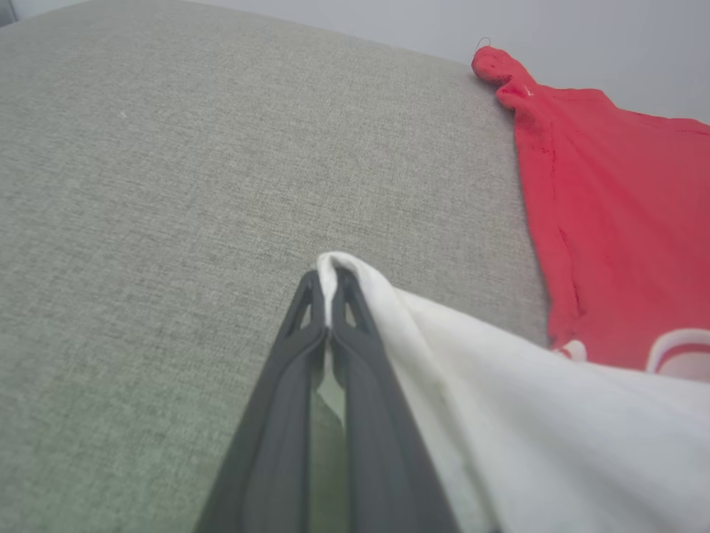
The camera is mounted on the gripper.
For this image, determine the depth of the surface at (373, 63).
a: 459 millimetres b: 281 millimetres
b
For this image, determine the depth of the surface at (117, 239).
a: 63 millimetres b: 131 millimetres
b
For this image, determine the depth of the surface at (180, 107).
a: 119 millimetres b: 302 millimetres c: 190 millimetres
c
For this image, determine the depth of the surface at (507, 144).
a: 337 millimetres b: 223 millimetres c: 97 millimetres d: 147 millimetres
b
For this image, determine the depth of the surface at (60, 280).
a: 37 millimetres b: 118 millimetres c: 210 millimetres d: 66 millimetres
b
For this image, determine the depth of the surface at (291, 140).
a: 92 millimetres b: 186 millimetres c: 46 millimetres
b
Roughly how far is the surface at (178, 130) from the surface at (180, 107) in the actual scene?
a: 23 millimetres b: 11 millimetres
a
distance from camera to the surface at (178, 130)?
a: 110 millimetres b: 43 millimetres c: 68 millimetres d: 176 millimetres
d
